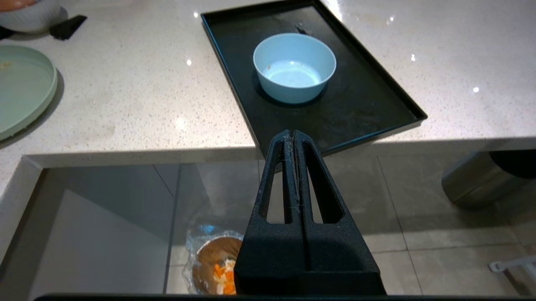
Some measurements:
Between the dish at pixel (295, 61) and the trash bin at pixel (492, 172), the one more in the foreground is the dish.
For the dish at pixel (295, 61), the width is 122 mm.
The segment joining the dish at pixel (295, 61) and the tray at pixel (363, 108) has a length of 136 mm.
